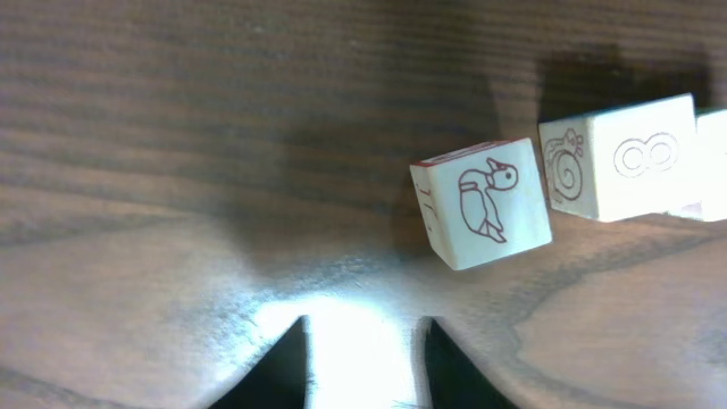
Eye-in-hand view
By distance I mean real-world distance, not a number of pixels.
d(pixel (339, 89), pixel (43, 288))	12 centimeters.
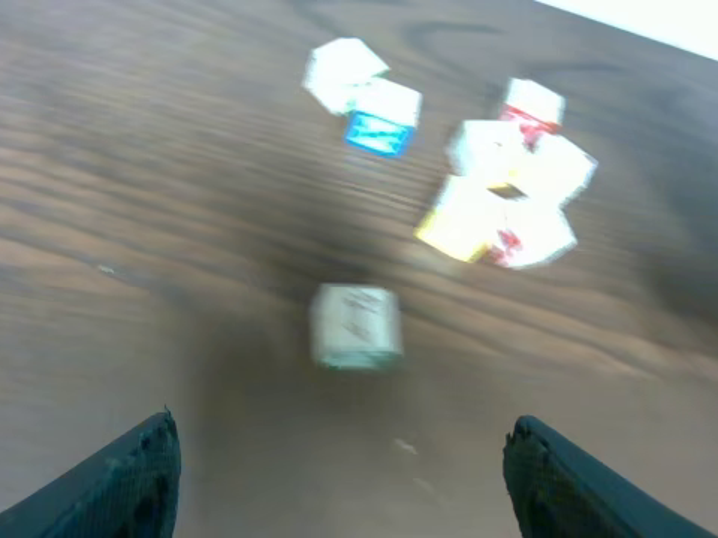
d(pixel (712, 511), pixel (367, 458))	20 centimeters.
